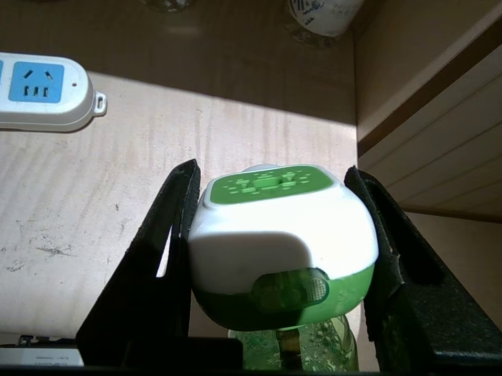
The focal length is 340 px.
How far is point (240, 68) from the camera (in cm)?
32.1
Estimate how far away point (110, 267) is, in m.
0.239
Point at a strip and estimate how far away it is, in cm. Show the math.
Pixel: (4, 87)
Endpoints: (6, 128), (9, 53)
Size in pixels = sqrt((9 - 6)^2 + (128 - 53)^2) = 75 px
Real size: about 5.5 cm
Distance = focal length * real size / size in pixels = 340 * 5.5 / 75 = 24.9 cm
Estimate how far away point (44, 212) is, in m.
0.245
